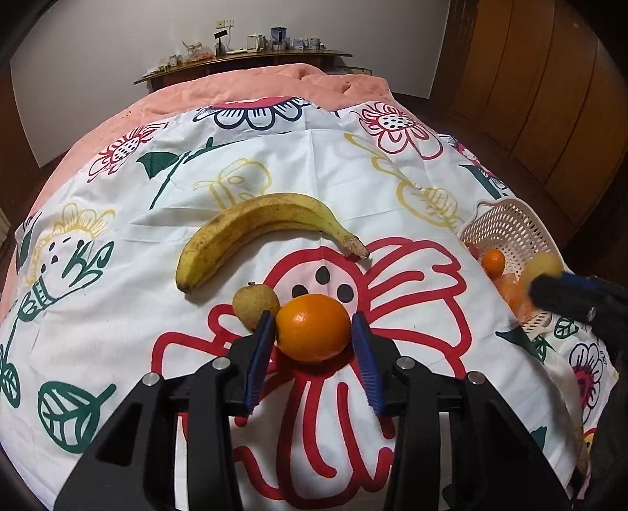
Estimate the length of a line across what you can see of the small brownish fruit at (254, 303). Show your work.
Real size ≈ 2.6 cm
Opposite edges: (236, 316), (274, 291)
Apparent size = √((274 - 236)² + (316 - 291)²) = 45 px
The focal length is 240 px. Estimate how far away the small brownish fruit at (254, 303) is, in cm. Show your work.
Distance from the camera = focal length × real size / apparent size = 240 × 2.6 / 45 = 13.9 cm
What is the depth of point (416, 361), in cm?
7.6
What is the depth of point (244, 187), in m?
0.19
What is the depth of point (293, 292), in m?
0.15
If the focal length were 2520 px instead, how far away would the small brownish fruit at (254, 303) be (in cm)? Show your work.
Distance from the camera = focal length × real size / apparent size = 2520 × 2.6 / 45 = 145.6 cm
